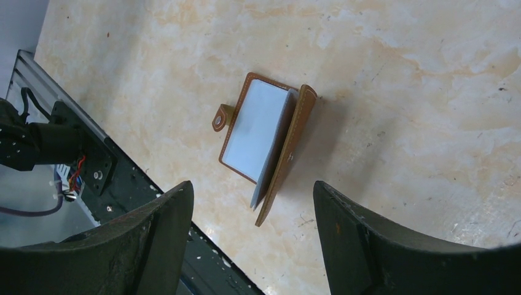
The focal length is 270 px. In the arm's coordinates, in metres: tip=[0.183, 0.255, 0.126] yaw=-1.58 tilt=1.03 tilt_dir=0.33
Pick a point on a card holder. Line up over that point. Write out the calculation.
Card holder: at (266, 119)
Going straight down, the gripper lands at: (315, 179)
Error right in the image ≈ -0.045 m
Error up in the image ≈ 0.059 m
Image right, in the arm's axes = (cos(yaw), sin(yaw)) = (cos(-1.58), sin(-1.58)) = (-0.009, -1.000)
Image up, in the arm's axes = (-sin(yaw), cos(yaw)) = (1.000, -0.009)
Move = error right × image right + error up × image up = -0.045 × (-0.009, -1.000) + 0.059 × (1.000, -0.009) = (0.059, 0.044) m
Goal = tip + move = (0.183, 0.255) + (0.059, 0.044) = (0.242, 0.299) m
Distance to move = √(0.059² + 0.044²) = 0.074 m
Lined up before moving (within 0.02 m)? 0.074 ≥ 0.02, so no
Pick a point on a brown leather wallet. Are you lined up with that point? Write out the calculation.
Brown leather wallet: at (227, 114)
Going straight down, the gripper lands at: (315, 179)
Error right in the image ≈ -0.083 m
Error up in the image ≈ 0.065 m
Image right, in the arm's axes = (cos(yaw), sin(yaw)) = (cos(-1.58), sin(-1.58)) = (-0.009, -1.000)
Image up, in the arm's axes = (-sin(yaw), cos(yaw)) = (1.000, -0.009)
Move = error right × image right + error up × image up = -0.083 × (-0.009, -1.000) + 0.065 × (1.000, -0.009) = (0.066, 0.082) m
Goal = tip + move = (0.183, 0.255) + (0.066, 0.082) = (0.249, 0.337) m
Distance to move = √(0.066² + 0.082²) = 0.105 m
Lined up (within 0.02 m)? 0.105 ≥ 0.02, so no
